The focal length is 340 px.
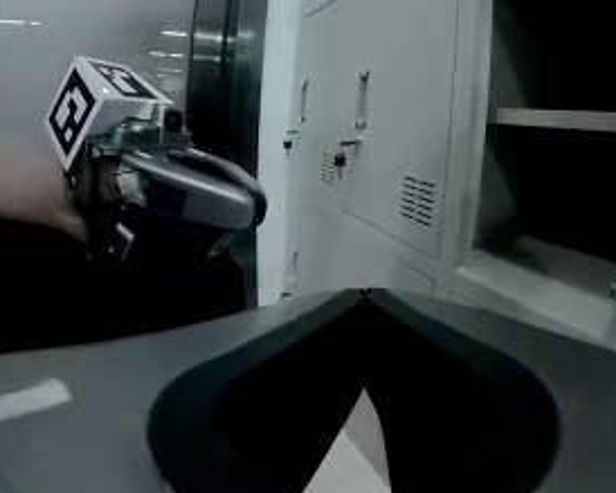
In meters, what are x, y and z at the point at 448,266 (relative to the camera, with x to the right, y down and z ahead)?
(0.186, 0.034, 0.443)

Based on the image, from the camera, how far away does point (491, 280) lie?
1.290 feet

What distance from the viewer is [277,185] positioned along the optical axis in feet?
3.18

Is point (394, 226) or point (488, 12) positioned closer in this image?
point (488, 12)

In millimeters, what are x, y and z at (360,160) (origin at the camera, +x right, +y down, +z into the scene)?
(96, -155, 610)

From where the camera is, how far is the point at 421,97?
43.6cm

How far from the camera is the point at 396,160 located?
0.51m

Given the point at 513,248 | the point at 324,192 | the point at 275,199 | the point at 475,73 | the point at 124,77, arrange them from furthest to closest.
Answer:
the point at 275,199 → the point at 324,192 → the point at 513,248 → the point at 475,73 → the point at 124,77

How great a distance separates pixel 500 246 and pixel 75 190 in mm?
503

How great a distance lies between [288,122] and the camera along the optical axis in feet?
2.99

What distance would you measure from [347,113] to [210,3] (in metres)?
0.59

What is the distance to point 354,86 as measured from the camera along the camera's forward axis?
59.3 centimetres

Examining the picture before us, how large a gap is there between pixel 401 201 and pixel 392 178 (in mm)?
43

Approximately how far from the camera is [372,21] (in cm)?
51.1

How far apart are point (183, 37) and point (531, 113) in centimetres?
94.3

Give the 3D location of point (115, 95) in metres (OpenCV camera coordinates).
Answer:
(-0.151, -0.104, 0.232)

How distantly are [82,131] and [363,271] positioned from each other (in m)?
0.51

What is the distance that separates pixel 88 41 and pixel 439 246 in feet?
3.46

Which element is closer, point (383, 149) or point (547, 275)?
point (547, 275)

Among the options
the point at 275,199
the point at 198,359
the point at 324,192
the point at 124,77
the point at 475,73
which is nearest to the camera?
the point at 198,359

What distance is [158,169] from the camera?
0.777 ft

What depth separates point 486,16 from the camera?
1.026 ft

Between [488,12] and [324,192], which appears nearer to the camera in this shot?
[488,12]
